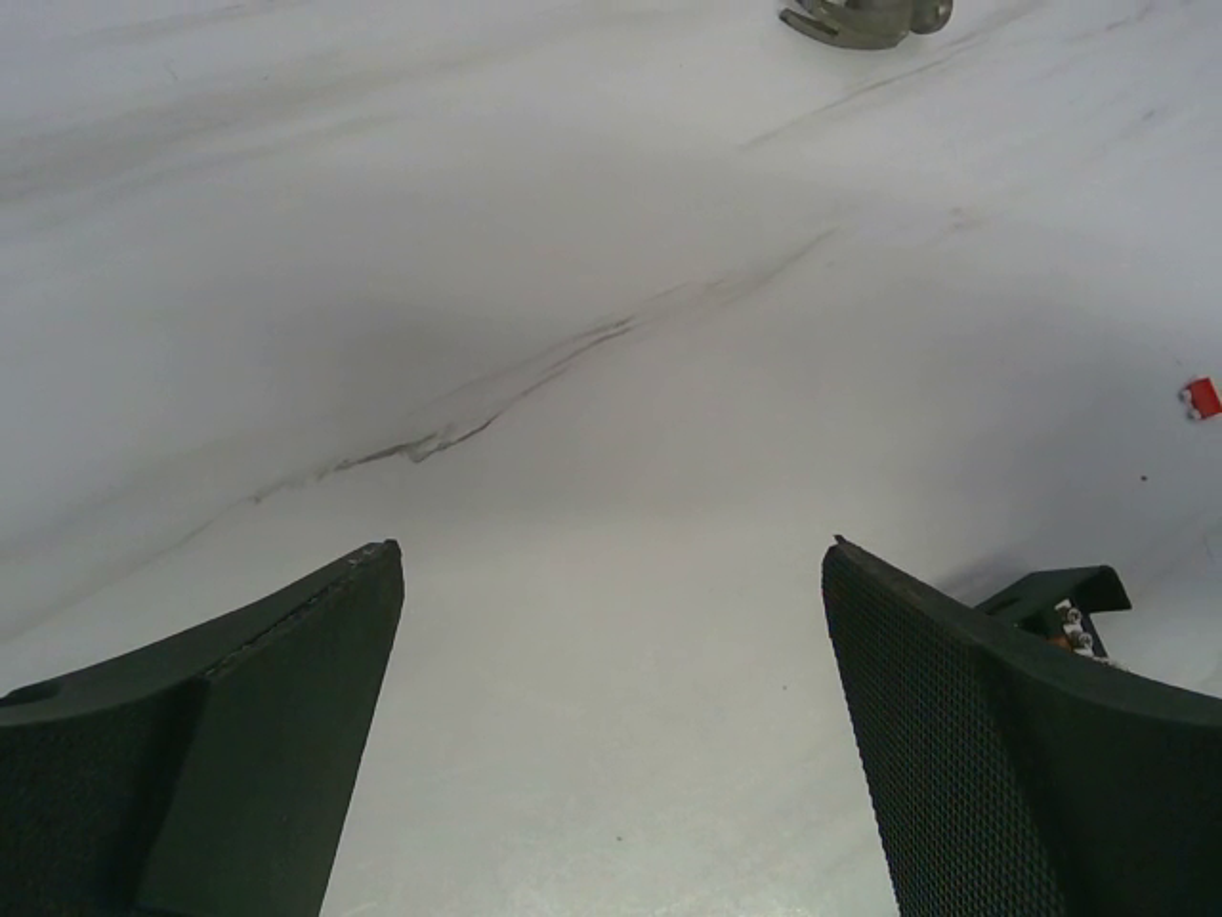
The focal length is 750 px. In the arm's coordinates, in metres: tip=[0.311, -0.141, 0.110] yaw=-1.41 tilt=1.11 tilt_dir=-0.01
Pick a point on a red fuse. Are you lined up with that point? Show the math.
Red fuse: pixel (1203, 400)
Going straight down, the gripper lands at: (489, 576)
Error right in the image ≈ 0.342 m
Error up in the image ≈ 0.089 m
Image right, in the arm's axes = (cos(yaw), sin(yaw)) = (cos(-1.41), sin(-1.41)) = (0.160, -0.987)
Image up, in the arm's axes = (-sin(yaw), cos(yaw)) = (0.987, 0.160)
Move = error right × image right + error up × image up = 0.342 × (0.160, -0.987) + 0.089 × (0.987, 0.160) = (0.143, -0.323) m
Target = tip + move = (0.311, -0.141) + (0.143, -0.323) = (0.454, -0.464) m
Distance to move = √(0.143² + (-0.323)²) = 0.353 m
Lined up (within 0.02 m)? 0.353 ≥ 0.02, so no
